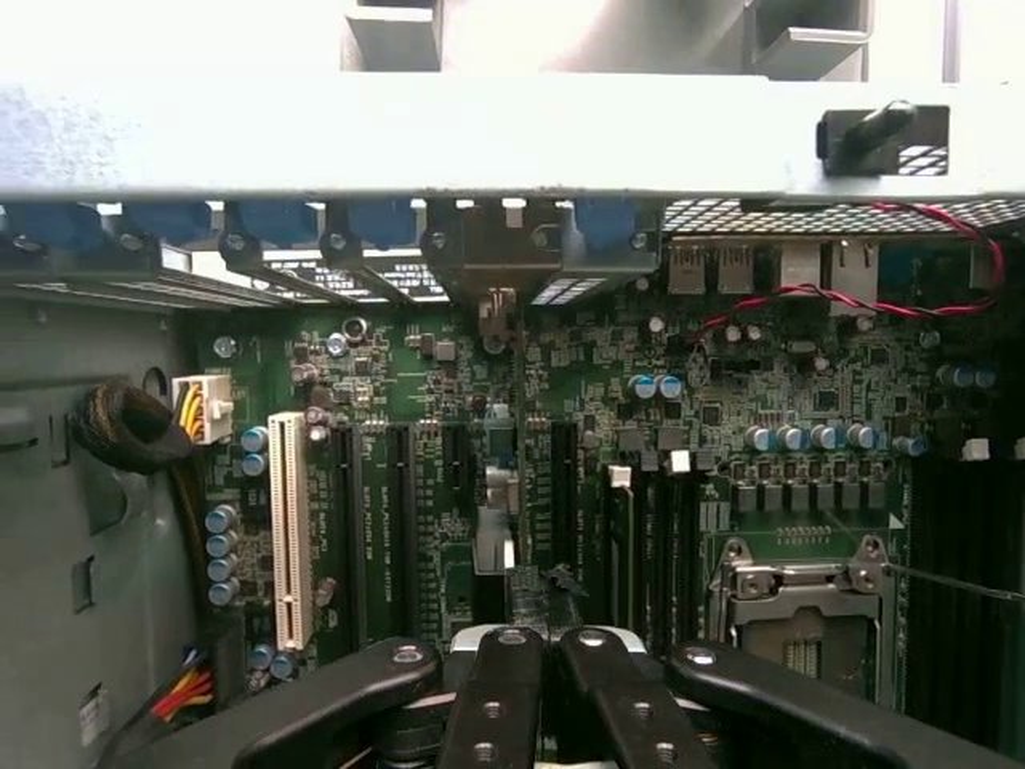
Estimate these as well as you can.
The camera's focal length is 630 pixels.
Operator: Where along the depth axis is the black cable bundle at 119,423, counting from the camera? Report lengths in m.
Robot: approx. 0.174 m
